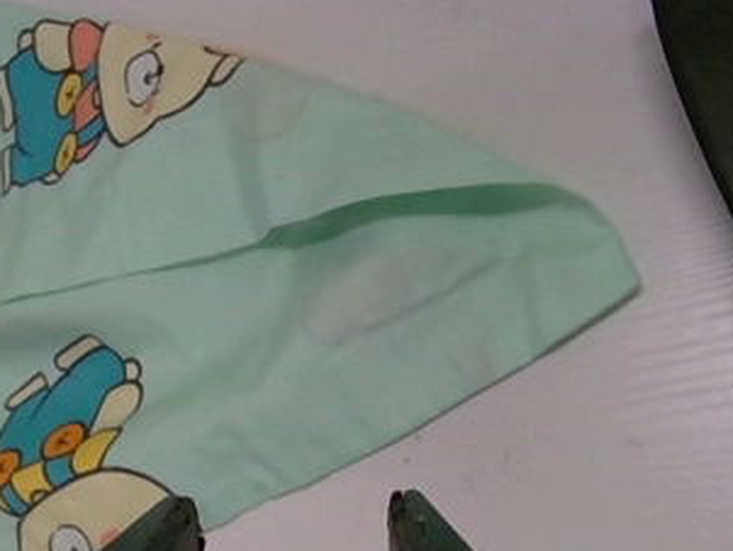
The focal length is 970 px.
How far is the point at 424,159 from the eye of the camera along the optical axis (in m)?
0.28

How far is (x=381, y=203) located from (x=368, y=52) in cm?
4.8

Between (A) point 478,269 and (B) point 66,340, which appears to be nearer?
(A) point 478,269

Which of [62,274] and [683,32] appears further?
[62,274]

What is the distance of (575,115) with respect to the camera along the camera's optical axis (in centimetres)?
26.1

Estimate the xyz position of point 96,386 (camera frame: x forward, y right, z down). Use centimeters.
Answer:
(31.3, -8.9, 3.7)

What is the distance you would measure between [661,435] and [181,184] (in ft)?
0.56

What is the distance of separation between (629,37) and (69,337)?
0.651ft

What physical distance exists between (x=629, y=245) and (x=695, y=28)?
0.05m

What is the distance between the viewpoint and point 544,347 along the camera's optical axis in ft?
0.81

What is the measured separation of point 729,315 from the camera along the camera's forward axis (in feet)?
0.76

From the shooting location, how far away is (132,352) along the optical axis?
0.31 meters

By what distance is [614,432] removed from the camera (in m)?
0.23

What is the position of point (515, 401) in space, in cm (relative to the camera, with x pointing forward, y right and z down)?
(24.9, 3.8, 3.3)

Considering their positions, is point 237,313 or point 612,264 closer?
point 612,264

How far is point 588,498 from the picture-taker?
234mm

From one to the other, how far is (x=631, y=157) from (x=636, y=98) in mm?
16

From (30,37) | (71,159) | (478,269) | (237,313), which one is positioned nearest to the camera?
(478,269)

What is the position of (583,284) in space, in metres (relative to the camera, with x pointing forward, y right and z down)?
(0.248, 0.055, 0.003)

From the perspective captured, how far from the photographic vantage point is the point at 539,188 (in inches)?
10.24

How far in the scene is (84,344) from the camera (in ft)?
1.05

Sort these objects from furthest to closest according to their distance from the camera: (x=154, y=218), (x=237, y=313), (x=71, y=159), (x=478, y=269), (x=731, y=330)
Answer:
(x=71, y=159)
(x=154, y=218)
(x=237, y=313)
(x=478, y=269)
(x=731, y=330)

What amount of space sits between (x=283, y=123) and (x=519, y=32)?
0.08 m
